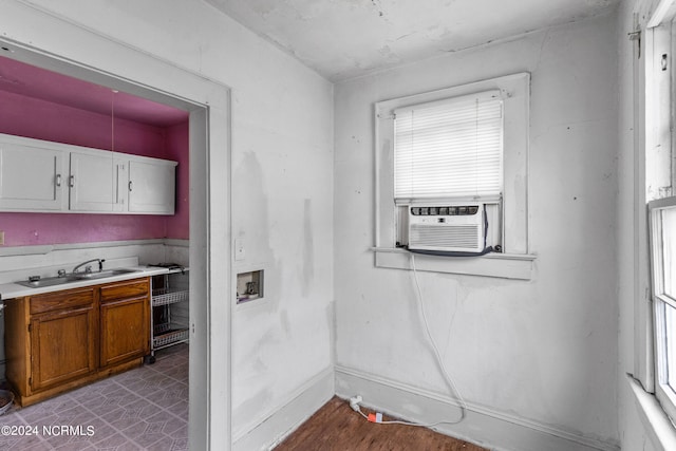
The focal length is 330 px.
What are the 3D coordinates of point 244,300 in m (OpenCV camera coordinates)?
(-0.56, 0.45, 1.99)

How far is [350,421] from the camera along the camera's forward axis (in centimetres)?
232

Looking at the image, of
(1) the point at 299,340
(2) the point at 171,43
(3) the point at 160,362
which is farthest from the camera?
(3) the point at 160,362

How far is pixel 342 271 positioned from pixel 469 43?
5.92ft

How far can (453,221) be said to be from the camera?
2078 millimetres

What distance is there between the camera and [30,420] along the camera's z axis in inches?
93.0

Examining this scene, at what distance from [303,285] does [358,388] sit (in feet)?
3.07

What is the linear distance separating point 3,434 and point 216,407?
1.71 metres

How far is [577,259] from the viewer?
1.84 m

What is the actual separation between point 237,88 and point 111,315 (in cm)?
247

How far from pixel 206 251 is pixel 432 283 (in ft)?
4.81

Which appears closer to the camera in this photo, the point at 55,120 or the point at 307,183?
the point at 307,183

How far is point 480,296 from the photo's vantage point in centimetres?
210

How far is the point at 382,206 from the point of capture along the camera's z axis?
2451 mm

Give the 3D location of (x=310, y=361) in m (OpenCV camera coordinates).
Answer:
(-0.21, 1.01, 2.45)

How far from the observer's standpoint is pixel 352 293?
261 centimetres

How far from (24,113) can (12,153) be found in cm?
56

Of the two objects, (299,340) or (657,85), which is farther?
(299,340)

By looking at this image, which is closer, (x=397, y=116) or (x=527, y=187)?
(x=527, y=187)

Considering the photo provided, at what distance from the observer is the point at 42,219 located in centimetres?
306

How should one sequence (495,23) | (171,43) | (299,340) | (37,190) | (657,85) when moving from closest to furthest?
(657,85), (171,43), (495,23), (299,340), (37,190)

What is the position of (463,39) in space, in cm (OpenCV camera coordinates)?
(77, -114, 202)

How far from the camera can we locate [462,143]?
214cm
